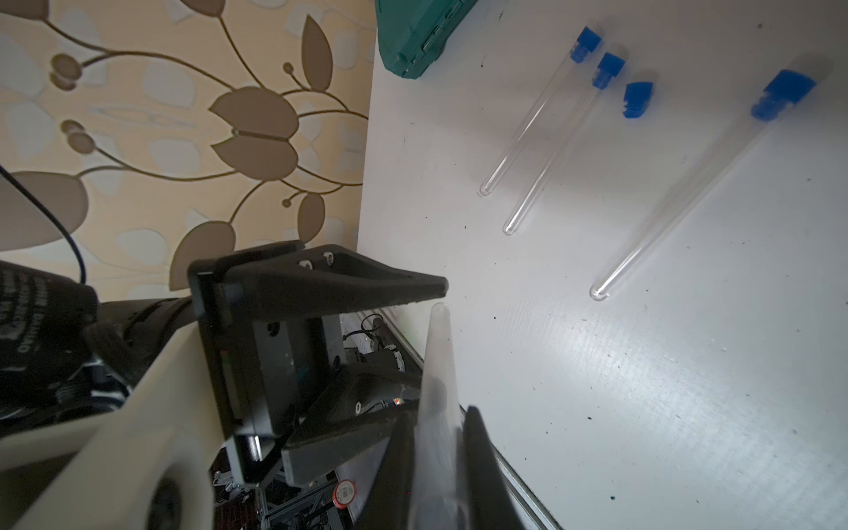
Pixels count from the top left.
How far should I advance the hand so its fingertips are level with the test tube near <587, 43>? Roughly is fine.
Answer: That'd be 0.22 m.
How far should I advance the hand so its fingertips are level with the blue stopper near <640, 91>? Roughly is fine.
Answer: That'd be 0.17 m.
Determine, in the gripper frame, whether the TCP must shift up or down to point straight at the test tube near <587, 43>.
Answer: It's up in the gripper's frame.
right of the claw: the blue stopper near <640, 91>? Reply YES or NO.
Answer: YES
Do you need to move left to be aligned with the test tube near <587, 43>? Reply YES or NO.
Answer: NO
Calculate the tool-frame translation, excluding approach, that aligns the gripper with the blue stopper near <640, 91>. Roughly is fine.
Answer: Move 0.14 m right and 0.09 m up.
